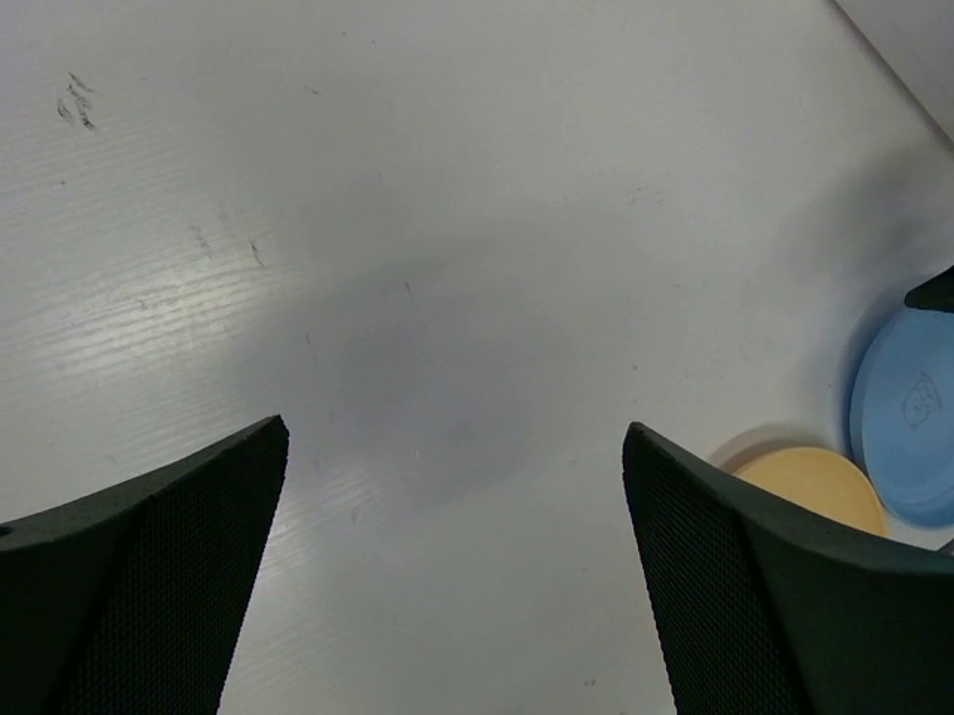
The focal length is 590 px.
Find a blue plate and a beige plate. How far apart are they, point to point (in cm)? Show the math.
Blue plate: pixel (902, 393), depth: about 47.8 cm
Beige plate: pixel (813, 477), depth: about 43.9 cm
Gap across the image: about 11.5 cm
Depth gap = 47.8 - 43.9 = 3.9 cm
Total distance = sqrt(gap across the image^2 + depth gap^2) = sqrt(11.5^2 + 3.9^2) = 12.1 cm
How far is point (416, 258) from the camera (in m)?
0.337
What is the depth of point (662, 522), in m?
0.117
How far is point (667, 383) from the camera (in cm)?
40.2
